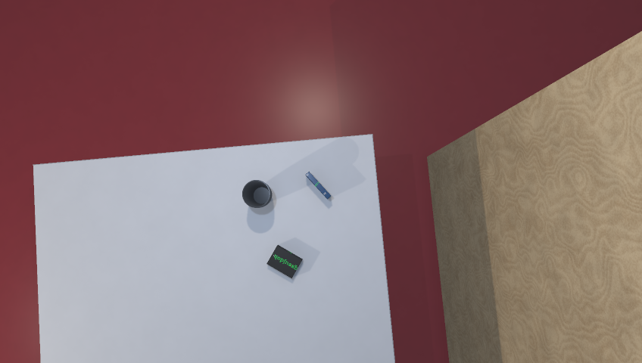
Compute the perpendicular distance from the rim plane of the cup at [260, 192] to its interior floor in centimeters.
8.2
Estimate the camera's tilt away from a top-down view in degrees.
4
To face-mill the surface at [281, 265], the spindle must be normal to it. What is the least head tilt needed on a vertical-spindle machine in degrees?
0
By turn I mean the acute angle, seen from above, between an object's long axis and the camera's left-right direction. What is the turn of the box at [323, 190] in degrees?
48
